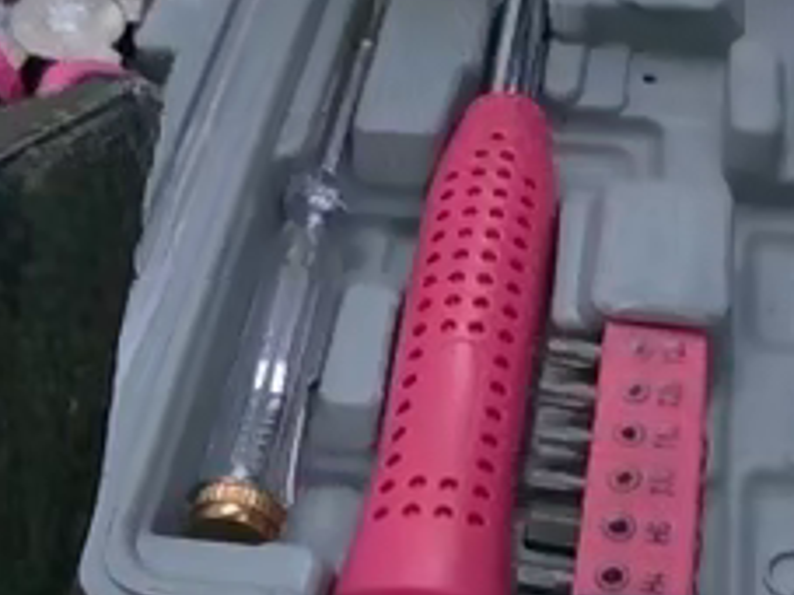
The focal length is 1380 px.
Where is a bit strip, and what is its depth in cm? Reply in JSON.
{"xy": [634, 456], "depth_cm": 19.9}
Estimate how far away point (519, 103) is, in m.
0.247
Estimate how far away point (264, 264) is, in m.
0.230
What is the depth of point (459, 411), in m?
0.200
